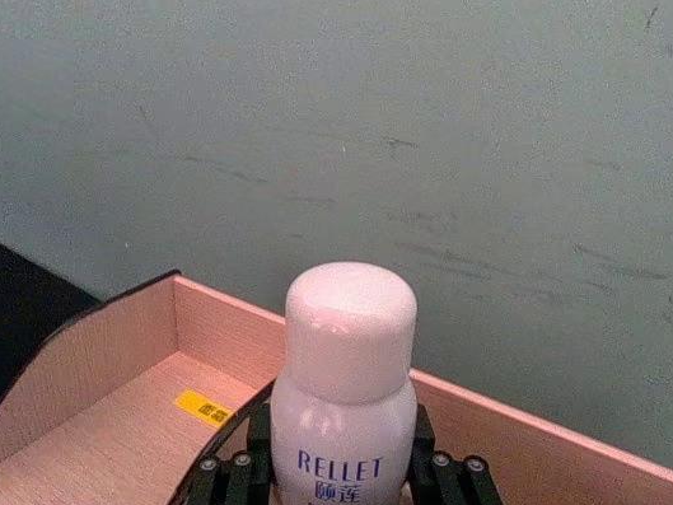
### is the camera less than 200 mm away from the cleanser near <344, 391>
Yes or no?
yes

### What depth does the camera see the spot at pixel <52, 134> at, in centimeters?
48.3 cm

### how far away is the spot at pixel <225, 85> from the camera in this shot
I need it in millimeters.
341 mm

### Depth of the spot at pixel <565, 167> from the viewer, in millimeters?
242 mm

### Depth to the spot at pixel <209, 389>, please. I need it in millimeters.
289 mm

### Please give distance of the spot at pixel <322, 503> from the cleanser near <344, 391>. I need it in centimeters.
3.5 cm

